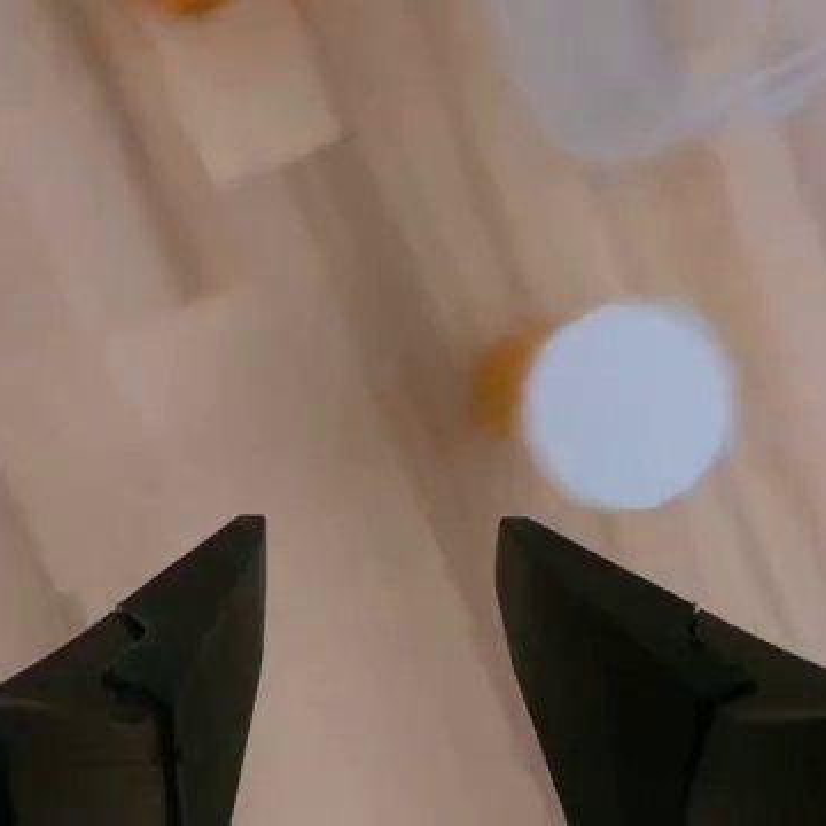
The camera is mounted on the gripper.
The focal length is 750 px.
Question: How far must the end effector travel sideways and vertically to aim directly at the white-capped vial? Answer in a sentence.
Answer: In its own frame, the gripper should go toward the white-capped vial by 5.6 centimeters to the right and 0.3 centimeters up.

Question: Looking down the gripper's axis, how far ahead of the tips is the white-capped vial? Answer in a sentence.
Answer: The white-capped vial lies ahead of the gripper tips, along the gripper axis, by 5.5 centimeters.

